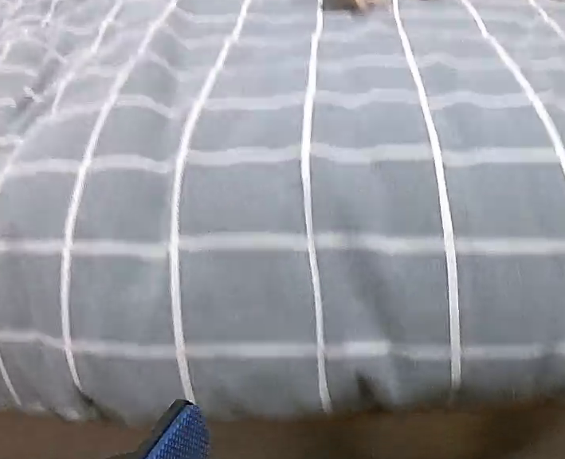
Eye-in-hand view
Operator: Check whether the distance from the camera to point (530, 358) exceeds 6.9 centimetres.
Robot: Yes
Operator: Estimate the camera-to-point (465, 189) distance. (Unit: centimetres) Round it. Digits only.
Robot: 16
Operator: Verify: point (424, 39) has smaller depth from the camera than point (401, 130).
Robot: No
